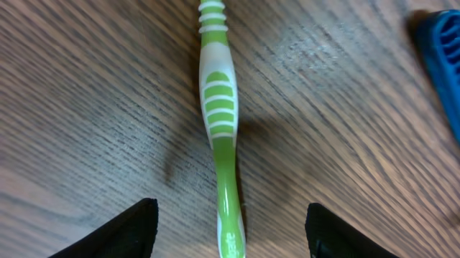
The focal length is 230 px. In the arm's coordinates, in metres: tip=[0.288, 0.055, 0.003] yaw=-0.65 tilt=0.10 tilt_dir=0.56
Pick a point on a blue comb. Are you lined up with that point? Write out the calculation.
Blue comb: at (438, 29)
Spot straight below the gripper: (228, 202)
Error right in the image ~ 0.069 m
Error up in the image ~ 0.070 m
Image right, in the arm's axes = (cos(yaw), sin(yaw)) = (cos(-0.65), sin(-0.65)) = (0.796, -0.605)
Image up, in the arm's axes = (-sin(yaw), cos(yaw)) = (0.605, 0.796)
Move = error right * image right + error up * image up = 0.069 * (0.796, -0.605) + 0.070 * (0.605, 0.796) = (0.097, 0.014) m
Target = tip + move = (0.288, 0.055) + (0.097, 0.014) = (0.385, 0.069) m
Distance to move = sqrt(0.097**2 + 0.014**2) = 0.098 m
Lined up (within 0.02 m)? 0.098 >= 0.02, so no
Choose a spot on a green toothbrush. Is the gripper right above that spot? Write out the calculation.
Green toothbrush: at (218, 79)
Spot straight below the gripper: (228, 202)
Error right in the image ~ -0.003 m
Error up in the image ~ 0.053 m
Image right, in the arm's axes = (cos(yaw), sin(yaw)) = (cos(-0.65), sin(-0.65)) = (0.796, -0.605)
Image up, in the arm's axes = (-sin(yaw), cos(yaw)) = (0.605, 0.796)
Move = error right * image right + error up * image up = -0.003 * (0.796, -0.605) + 0.053 * (0.605, 0.796) = (0.030, 0.044) m
Target = tip + move = (0.288, 0.055) + (0.030, 0.044) = (0.318, 0.099) m
Distance to move = sqrt(0.030**2 + 0.044**2) = 0.053 m
Lined up (within 0.02 m)? 0.053 >= 0.02, so no
